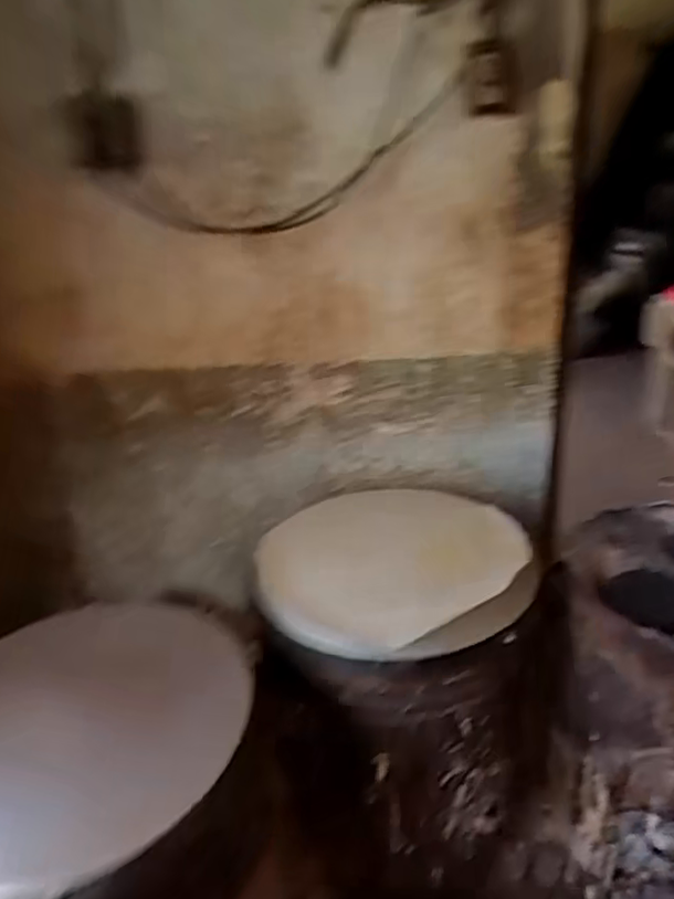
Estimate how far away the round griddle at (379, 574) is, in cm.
90.0
